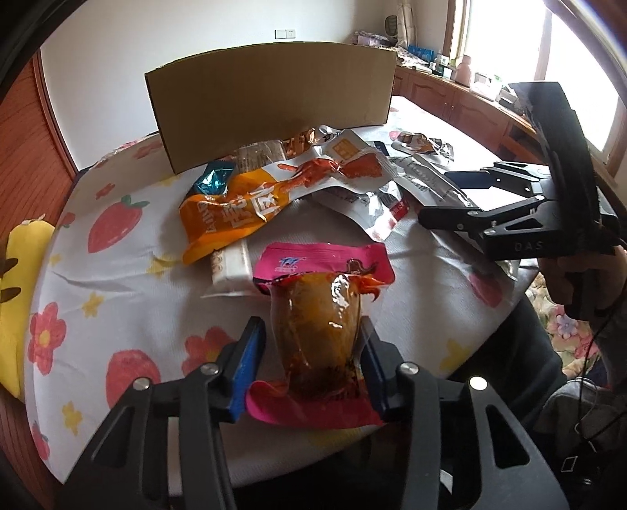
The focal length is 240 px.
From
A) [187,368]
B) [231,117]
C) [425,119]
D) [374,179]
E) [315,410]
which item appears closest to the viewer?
[315,410]

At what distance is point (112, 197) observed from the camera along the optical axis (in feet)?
0.688

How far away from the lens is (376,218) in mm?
168

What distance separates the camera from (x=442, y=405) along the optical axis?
0.197 feet

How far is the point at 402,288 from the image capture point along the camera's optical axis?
145 millimetres

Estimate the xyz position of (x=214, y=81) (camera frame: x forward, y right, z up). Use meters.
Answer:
(0.169, -0.093, 0.170)

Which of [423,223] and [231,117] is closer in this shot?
[423,223]

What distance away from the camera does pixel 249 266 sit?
13.6 cm

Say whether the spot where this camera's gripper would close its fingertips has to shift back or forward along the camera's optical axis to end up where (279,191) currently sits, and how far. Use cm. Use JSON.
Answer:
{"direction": "forward", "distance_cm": 3.3}

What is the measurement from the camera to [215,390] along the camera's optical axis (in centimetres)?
6.7

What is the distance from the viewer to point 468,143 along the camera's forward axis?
12.47 inches

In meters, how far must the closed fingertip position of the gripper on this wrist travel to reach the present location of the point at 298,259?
0.039

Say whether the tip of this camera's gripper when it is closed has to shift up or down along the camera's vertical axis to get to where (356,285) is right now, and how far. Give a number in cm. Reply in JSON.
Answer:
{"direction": "up", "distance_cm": 2.3}

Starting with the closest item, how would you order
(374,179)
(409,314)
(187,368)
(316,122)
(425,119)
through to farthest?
(187,368) → (409,314) → (374,179) → (316,122) → (425,119)

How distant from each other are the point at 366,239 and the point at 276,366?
0.343 feet

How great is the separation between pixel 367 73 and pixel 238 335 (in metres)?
0.320

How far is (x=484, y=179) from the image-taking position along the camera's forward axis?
179mm

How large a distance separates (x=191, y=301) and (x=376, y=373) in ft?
0.378

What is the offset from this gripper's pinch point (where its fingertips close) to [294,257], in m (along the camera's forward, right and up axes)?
(0.016, -0.010, 0.036)

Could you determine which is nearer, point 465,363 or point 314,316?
point 314,316

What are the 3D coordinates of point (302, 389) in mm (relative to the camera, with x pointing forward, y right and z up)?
(85, -4, -51)

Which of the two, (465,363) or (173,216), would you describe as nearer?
(465,363)

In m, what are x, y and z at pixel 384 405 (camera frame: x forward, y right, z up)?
(0.063, 0.022, -0.045)

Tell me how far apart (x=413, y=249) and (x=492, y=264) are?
7.6 cm

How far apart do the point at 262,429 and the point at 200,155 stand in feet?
0.837

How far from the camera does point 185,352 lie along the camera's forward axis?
115 mm

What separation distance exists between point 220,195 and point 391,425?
19.0 cm
